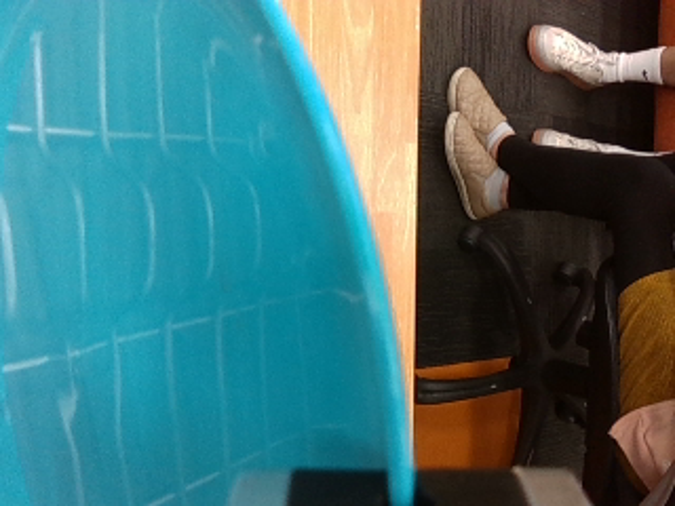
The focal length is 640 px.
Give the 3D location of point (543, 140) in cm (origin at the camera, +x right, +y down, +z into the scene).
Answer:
(45.9, -26.4, 152.9)

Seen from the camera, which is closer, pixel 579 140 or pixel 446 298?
pixel 446 298

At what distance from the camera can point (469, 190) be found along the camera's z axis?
139.7 cm

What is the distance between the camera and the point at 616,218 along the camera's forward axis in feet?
3.506

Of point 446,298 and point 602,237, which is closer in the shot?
point 446,298

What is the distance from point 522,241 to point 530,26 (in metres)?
0.518

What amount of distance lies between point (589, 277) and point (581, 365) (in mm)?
333

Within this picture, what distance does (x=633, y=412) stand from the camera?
1.056 m

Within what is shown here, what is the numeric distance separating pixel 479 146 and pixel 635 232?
1.412 ft

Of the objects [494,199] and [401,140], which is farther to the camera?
[494,199]

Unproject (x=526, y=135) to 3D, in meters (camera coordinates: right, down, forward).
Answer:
(0.431, -0.281, 1.568)

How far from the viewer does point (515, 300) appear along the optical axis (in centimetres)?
138.7

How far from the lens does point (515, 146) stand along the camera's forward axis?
1331 millimetres

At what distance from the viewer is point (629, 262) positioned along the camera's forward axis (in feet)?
3.415

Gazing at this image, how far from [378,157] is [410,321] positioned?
4.19 inches

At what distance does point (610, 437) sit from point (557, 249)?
0.664m

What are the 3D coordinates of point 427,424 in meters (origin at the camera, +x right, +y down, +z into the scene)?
(0.167, 0.368, 1.376)

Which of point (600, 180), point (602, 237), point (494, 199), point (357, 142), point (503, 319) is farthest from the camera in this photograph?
point (602, 237)

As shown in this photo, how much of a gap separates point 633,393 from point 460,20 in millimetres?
857

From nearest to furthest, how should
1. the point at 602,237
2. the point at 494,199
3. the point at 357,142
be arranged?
the point at 357,142 → the point at 494,199 → the point at 602,237

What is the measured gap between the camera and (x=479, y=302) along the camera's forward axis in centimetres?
149.3

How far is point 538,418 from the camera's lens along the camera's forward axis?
139.8cm

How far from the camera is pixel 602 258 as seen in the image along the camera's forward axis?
1.765 metres
